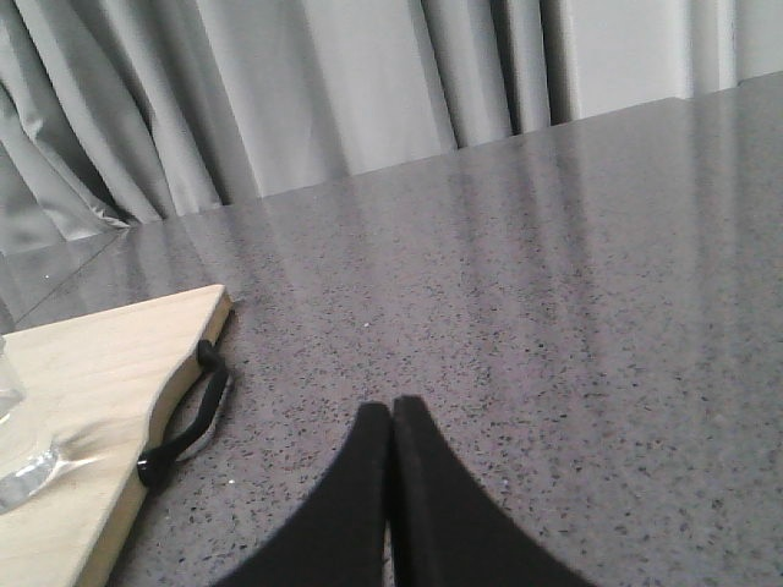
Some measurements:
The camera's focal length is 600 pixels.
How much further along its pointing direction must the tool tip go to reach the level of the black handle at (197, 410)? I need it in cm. 17.4 centimeters.
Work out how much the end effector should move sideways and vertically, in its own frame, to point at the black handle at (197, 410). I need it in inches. To line the gripper up with the black handle at (197, 410) in its own frame, it should move 4.0 inches to the left and 4.1 inches down.
